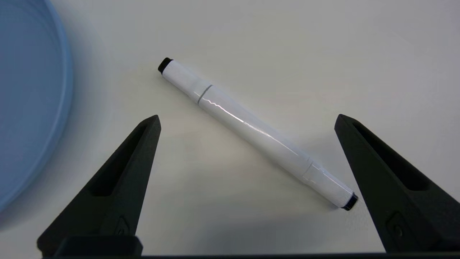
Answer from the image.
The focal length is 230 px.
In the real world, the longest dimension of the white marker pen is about 151 mm.
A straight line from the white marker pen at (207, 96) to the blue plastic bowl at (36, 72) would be 127 mm long.
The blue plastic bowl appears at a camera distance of 164 mm.
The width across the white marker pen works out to 16 mm.
